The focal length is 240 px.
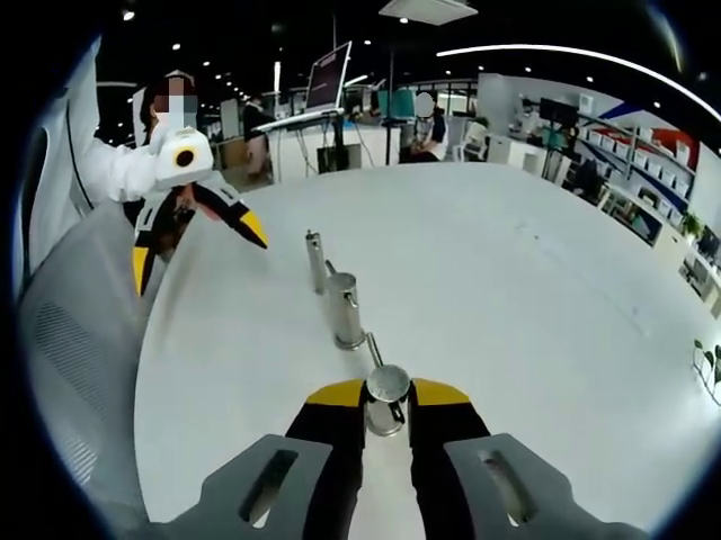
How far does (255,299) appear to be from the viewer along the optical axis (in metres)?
0.228

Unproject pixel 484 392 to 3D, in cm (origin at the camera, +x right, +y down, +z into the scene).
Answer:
(8.2, 8.7, 15.0)

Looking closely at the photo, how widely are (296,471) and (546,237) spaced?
44.8 cm

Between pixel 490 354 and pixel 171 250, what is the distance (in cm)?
93.9

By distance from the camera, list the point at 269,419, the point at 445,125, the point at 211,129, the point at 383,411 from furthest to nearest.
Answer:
the point at 211,129 > the point at 445,125 > the point at 269,419 > the point at 383,411

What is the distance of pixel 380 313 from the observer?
0.707 ft

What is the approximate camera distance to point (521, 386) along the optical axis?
0.148 metres

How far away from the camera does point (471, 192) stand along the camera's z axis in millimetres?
485

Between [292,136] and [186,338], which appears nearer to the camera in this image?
[186,338]

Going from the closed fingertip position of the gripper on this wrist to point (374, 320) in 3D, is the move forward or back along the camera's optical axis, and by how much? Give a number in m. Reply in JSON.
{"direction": "forward", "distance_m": 0.084}

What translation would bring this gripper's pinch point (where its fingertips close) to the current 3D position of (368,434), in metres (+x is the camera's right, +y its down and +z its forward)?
(-0.008, 0.042, 0.005)

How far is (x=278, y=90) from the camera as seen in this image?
11.018ft

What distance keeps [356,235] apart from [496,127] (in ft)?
17.221

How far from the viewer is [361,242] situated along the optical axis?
0.311m

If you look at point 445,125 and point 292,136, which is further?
point 445,125

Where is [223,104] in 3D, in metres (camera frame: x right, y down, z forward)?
(-3.036, -3.452, 3.128)

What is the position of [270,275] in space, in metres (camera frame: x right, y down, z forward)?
(-0.121, 0.000, 0.260)

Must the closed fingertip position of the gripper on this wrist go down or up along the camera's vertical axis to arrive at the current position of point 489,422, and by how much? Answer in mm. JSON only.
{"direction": "down", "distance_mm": 41}

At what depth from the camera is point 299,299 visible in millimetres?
229

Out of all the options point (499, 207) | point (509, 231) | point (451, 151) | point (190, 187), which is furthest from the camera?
point (451, 151)

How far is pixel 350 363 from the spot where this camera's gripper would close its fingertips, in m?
0.054

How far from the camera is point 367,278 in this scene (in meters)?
0.255

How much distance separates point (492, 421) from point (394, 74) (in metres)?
2.101

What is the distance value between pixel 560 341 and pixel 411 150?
2295 millimetres

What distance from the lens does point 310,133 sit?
1686mm

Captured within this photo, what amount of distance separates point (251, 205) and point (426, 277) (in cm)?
39.7

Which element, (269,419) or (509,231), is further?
(509,231)
